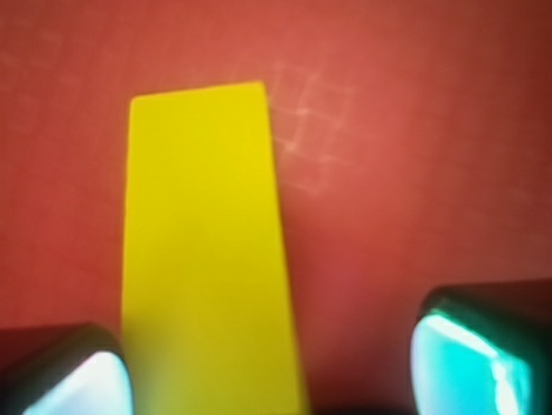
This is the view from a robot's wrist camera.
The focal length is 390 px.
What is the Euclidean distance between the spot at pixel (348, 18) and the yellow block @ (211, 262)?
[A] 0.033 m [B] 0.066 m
[B] 0.066 m
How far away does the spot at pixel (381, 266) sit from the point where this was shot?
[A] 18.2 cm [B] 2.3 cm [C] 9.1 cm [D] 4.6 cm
[C] 9.1 cm
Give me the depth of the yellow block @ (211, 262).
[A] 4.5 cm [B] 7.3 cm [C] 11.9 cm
[B] 7.3 cm
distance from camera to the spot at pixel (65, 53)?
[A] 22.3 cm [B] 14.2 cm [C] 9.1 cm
[C] 9.1 cm
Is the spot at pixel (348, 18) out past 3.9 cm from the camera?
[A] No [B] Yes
[B] Yes
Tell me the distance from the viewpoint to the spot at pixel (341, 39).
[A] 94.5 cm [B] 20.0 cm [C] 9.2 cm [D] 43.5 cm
[C] 9.2 cm
